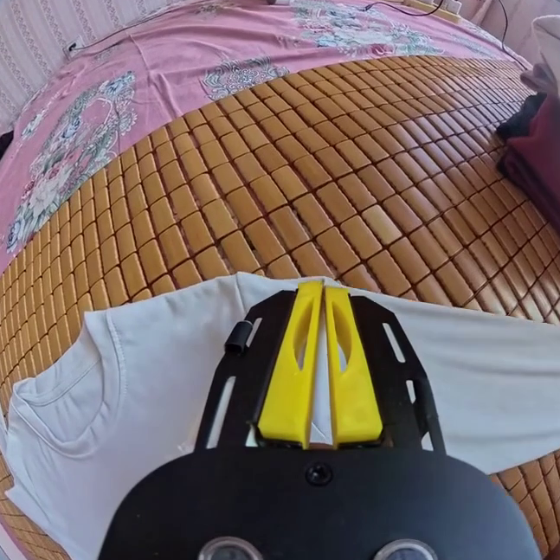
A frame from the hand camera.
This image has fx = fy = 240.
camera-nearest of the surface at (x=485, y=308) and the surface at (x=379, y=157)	The surface at (x=485, y=308)
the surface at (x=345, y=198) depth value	31.6 centimetres
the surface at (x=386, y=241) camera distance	29.4 centimetres
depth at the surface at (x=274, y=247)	30.6 centimetres
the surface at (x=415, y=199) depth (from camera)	30.6 centimetres
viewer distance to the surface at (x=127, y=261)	32.2 centimetres
